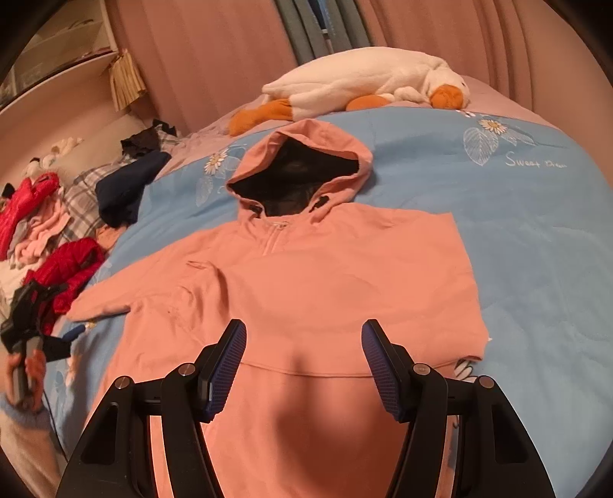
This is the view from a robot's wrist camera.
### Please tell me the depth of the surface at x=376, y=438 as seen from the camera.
107 mm

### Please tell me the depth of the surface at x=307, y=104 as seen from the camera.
449 mm

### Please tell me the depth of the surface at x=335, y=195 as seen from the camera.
287 mm

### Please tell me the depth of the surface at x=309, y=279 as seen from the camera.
207 mm

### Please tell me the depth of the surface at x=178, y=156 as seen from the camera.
655 mm

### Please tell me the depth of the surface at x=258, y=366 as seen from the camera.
160 mm

